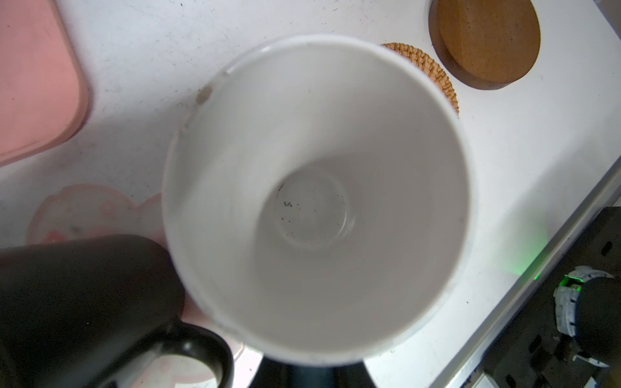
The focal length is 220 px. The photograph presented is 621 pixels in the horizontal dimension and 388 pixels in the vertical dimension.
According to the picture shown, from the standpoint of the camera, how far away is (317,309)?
0.08 meters

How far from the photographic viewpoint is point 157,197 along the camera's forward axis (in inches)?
6.02

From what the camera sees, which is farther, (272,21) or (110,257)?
(272,21)

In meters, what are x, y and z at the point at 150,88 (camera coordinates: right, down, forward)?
(-0.116, -0.069, 0.160)

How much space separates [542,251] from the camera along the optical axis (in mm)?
197

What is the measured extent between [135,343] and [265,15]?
216 millimetres

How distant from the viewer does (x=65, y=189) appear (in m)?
0.14

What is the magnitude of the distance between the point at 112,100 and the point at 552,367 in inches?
15.35

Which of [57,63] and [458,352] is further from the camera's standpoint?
[458,352]

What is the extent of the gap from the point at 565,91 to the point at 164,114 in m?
0.37

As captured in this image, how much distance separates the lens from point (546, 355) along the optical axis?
6.97 inches

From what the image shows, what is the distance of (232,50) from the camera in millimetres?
171

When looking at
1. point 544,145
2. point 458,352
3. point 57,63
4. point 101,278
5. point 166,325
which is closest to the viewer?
point 101,278

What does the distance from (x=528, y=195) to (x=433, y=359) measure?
16.2cm

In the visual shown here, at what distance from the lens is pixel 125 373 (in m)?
0.09

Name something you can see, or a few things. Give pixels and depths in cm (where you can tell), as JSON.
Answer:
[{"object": "pink flower-shaped mat", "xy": [84, 215], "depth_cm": 14.5}, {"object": "pale mug", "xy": [312, 201]}]

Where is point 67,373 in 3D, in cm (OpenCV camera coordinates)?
(-6.7, 4.8, 6.1)

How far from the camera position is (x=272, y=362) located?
6.4cm
